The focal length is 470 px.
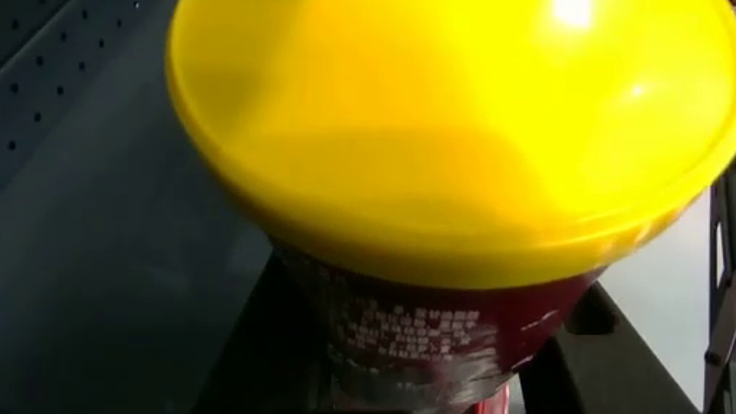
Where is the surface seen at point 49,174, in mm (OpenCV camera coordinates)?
(-196, -20, 297)

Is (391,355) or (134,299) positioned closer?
(391,355)

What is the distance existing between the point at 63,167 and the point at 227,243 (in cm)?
12.3

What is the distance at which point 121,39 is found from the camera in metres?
0.368

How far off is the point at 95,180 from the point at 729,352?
0.469 metres

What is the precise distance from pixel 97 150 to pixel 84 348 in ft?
0.433

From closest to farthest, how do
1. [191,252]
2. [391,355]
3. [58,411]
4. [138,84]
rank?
[391,355]
[58,411]
[191,252]
[138,84]

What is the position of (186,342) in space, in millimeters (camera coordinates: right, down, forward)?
(-92, 69, 242)

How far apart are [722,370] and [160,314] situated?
404mm

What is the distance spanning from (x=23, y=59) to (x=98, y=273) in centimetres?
14.3

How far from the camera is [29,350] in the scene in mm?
237

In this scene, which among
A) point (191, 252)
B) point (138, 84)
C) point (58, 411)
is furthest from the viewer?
point (138, 84)

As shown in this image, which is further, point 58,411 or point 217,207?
point 217,207

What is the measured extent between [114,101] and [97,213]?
3.75 inches

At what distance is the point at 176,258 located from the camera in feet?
0.874

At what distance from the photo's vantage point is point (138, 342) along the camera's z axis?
0.789ft

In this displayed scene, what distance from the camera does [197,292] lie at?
256 mm

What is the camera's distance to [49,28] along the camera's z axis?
30.7 cm

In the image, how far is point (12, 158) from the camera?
294 millimetres

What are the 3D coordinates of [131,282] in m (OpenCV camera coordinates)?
(-0.127, 0.041, 0.258)

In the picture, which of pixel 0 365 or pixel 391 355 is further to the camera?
pixel 0 365

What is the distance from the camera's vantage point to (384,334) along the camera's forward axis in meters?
0.063

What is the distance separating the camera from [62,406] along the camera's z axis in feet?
0.735
